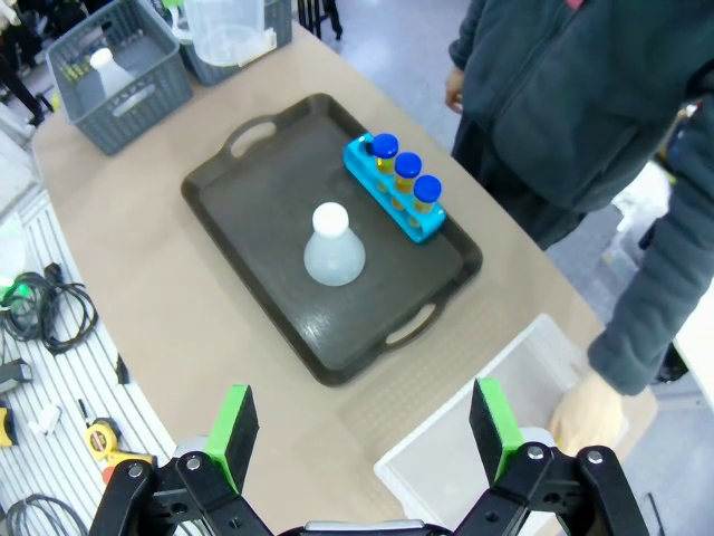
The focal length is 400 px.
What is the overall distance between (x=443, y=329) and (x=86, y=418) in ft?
2.149

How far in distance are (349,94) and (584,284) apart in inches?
51.56

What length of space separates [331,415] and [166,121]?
1.890 ft

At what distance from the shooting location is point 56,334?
660 mm

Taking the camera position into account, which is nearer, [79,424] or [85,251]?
[85,251]

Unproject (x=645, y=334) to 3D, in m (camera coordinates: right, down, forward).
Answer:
(0.321, 0.066, 0.370)

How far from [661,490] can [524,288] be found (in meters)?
1.600

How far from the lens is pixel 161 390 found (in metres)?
0.515

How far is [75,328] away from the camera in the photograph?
664mm

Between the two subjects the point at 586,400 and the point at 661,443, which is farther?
the point at 661,443

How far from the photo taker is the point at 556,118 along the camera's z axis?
0.500 meters

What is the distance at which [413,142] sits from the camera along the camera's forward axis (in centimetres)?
63.3

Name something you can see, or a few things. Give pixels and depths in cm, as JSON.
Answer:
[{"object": "tray", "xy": [257, 207], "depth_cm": 59.0}]

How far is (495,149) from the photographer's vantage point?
0.665 metres

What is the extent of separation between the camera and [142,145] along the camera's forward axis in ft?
2.066

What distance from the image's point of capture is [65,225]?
0.584m

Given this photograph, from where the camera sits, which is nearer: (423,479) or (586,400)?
(586,400)

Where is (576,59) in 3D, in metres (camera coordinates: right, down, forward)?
(0.282, -0.278, 0.418)
